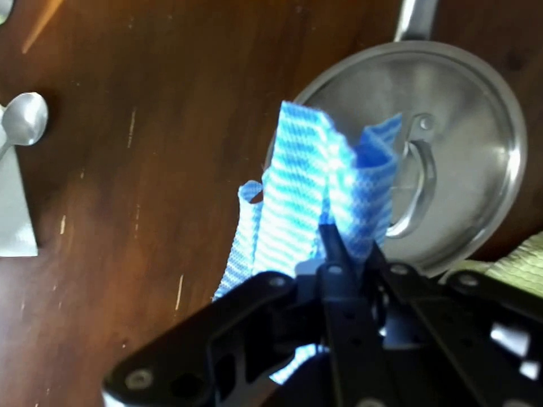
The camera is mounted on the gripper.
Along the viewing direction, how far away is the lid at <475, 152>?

Around 30 cm.

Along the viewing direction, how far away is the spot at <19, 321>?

Around 44 cm.

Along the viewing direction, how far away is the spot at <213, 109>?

Around 36 cm.

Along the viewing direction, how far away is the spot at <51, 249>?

Around 41 cm.

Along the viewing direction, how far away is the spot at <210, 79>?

Around 35 cm.

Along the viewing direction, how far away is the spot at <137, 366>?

Around 9 cm.

